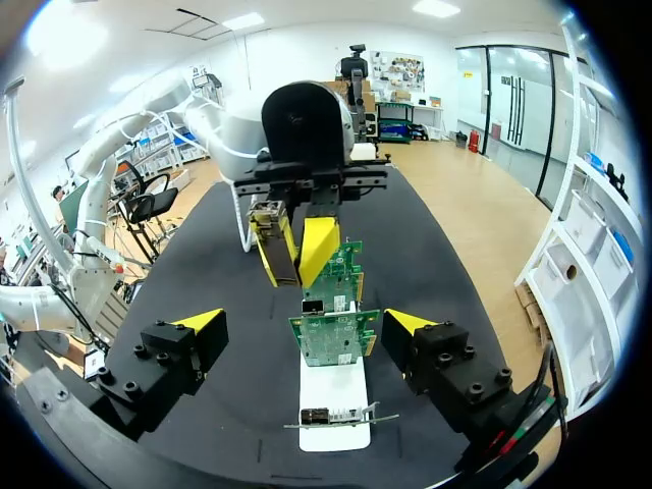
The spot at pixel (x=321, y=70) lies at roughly 285.5 cm from the camera.
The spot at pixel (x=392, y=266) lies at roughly 36.0 cm from the camera.
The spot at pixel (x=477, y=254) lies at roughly 126.2 cm from the camera.
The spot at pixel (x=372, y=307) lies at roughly 30.3 cm from the camera.
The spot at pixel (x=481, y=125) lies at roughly 277.8 cm from the camera.
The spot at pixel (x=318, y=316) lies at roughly 14.5 cm from the camera.
